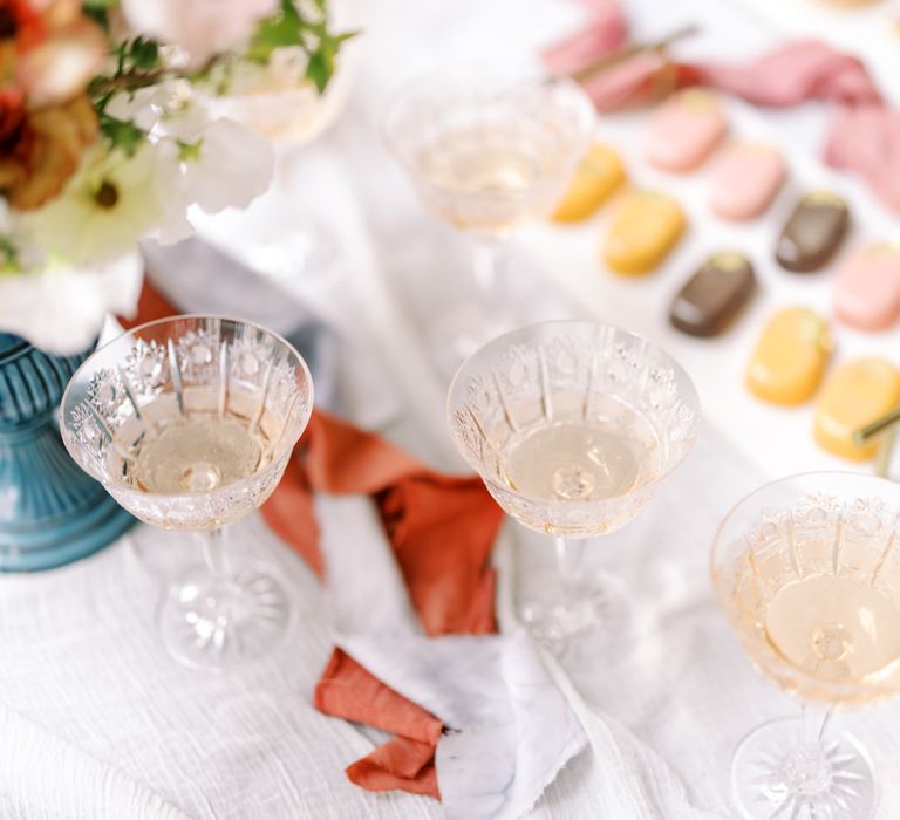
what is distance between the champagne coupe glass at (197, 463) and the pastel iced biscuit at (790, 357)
around 28.3 centimetres
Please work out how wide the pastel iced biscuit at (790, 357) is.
around 3.3 centimetres
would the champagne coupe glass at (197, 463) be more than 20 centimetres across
no
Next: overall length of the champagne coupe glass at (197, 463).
around 14.4 centimetres
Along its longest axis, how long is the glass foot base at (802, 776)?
around 5.7 centimetres
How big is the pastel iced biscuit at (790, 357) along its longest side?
around 4.6 centimetres
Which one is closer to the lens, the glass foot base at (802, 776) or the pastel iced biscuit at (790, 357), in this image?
the glass foot base
